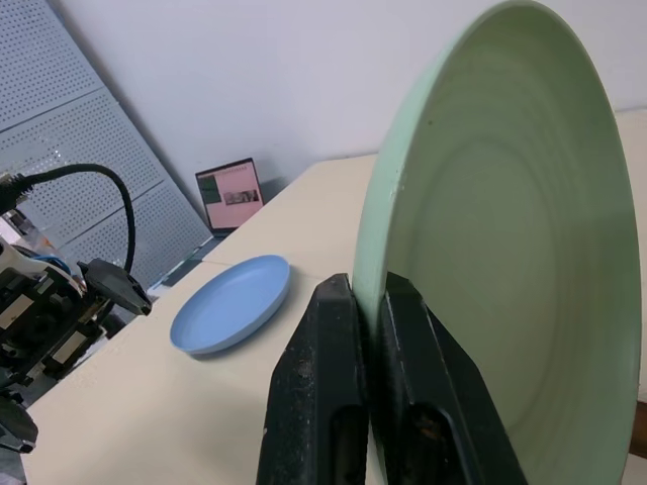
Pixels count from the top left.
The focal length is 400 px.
Input: What's the distance to the flat round blue plate near (232, 304) from the camera position? Give it in centimetres.
Output: 56.1 centimetres.
Input: what is distance of the surface at (533, 468) to the camera
Give it in centimetres.
Output: 14.6 centimetres.
Input: Going by depth from the camera, is the surface at (552, 152) the nearer one relative to the surface at (479, 412)?
Output: Nope.
